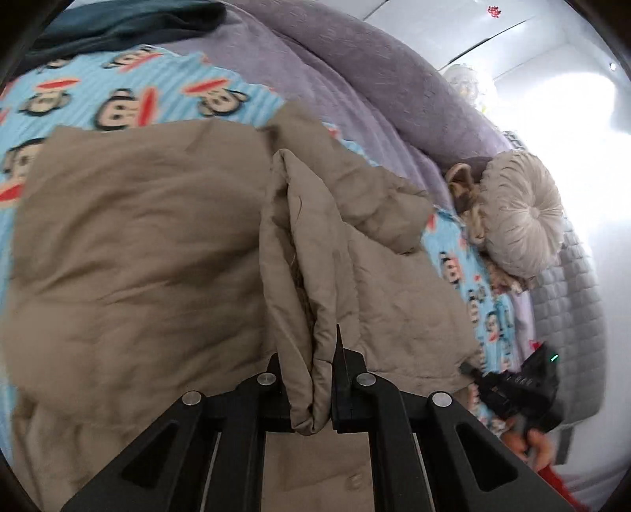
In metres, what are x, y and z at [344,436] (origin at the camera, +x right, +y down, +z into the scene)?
(0.021, 0.130, 0.155)

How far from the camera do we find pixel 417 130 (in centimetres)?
48.6

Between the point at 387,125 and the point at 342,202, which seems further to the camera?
the point at 387,125

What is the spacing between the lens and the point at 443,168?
22.00 inches

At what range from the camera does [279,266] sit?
0.298 feet

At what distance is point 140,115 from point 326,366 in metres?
0.249

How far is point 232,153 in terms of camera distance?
0.159 meters

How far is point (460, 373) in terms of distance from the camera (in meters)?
0.268

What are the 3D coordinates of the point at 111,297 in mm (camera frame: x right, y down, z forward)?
(-98, 14, 85)

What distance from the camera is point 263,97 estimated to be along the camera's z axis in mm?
254

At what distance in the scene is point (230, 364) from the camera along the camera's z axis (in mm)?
116

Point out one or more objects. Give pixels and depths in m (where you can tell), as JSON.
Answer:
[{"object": "blue striped monkey-print blanket", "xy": [118, 94]}, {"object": "grey quilted cover", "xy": [568, 315]}, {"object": "large tan padded coat", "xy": [138, 220], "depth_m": 0.099}, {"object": "round beige cushion", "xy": [520, 212], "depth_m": 0.446}, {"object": "dark teal garment", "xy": [118, 23]}, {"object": "purple quilt", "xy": [355, 79], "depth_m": 0.421}]

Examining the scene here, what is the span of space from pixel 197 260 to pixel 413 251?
10.13 inches

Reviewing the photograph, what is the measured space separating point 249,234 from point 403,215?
18.9 centimetres

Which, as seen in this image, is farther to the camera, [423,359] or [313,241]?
[423,359]

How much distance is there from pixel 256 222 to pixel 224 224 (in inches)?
0.91

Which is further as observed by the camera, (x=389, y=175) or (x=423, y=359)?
(x=389, y=175)

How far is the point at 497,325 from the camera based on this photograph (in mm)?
505
